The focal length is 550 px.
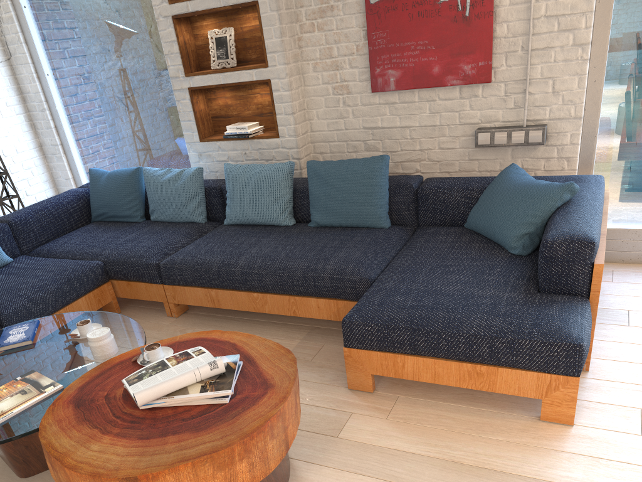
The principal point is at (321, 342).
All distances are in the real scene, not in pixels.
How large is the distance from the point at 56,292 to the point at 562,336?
2.80m

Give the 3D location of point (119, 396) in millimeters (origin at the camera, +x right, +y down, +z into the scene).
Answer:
(-744, 197, 2018)

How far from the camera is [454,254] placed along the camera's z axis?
9.25 feet

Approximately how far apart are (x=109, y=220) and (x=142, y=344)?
2.22m

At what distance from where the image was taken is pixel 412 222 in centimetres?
339

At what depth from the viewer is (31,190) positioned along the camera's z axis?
16.4ft

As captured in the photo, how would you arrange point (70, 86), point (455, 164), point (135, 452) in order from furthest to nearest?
point (70, 86) → point (455, 164) → point (135, 452)

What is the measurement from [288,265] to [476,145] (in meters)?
1.41

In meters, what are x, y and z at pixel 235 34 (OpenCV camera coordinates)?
(-0.58, -2.10, 3.72)

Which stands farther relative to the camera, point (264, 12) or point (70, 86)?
point (70, 86)

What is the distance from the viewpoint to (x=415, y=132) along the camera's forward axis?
3.54 meters

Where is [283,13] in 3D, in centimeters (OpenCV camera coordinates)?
(-24, -204, 339)

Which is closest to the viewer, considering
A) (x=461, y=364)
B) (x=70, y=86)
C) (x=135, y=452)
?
(x=135, y=452)

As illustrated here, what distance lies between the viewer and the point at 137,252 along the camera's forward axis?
3.53 m

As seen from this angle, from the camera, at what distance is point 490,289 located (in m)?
2.43

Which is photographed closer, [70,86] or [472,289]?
[472,289]

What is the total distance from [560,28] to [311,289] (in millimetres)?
1938

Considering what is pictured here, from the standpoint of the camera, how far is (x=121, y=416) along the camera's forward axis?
1.90 m

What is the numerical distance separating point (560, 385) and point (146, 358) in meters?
1.66

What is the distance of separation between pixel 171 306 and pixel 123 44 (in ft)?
7.42

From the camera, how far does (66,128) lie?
488cm

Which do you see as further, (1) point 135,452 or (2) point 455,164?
(2) point 455,164

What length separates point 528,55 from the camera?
120 inches
